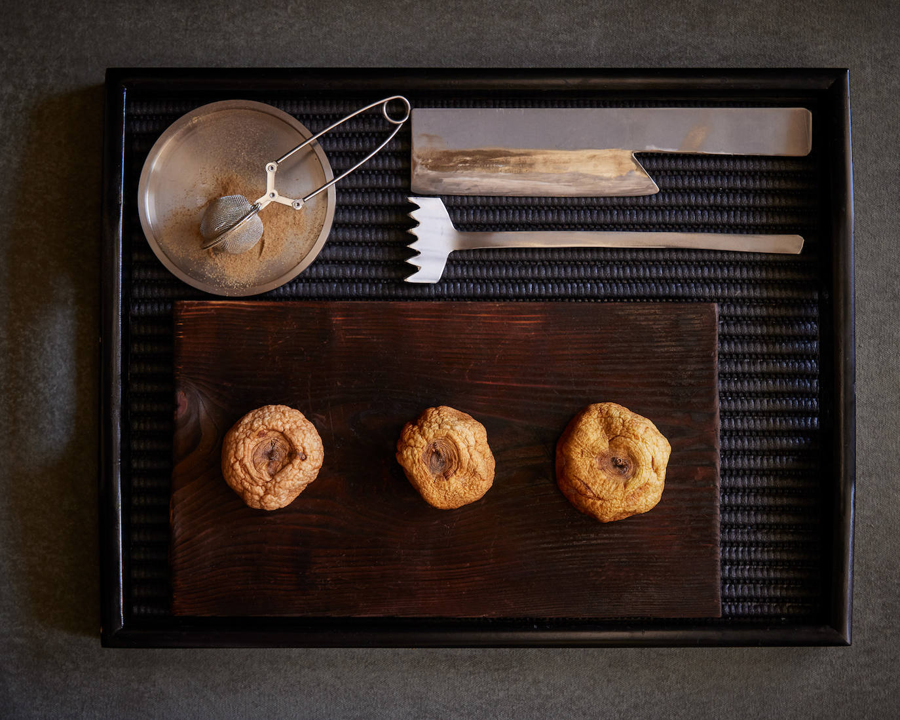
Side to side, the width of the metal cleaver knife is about 51 mm.
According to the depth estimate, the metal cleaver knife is 441 mm from the camera.
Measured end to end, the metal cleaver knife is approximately 235 mm.
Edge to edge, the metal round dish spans 115 mm.
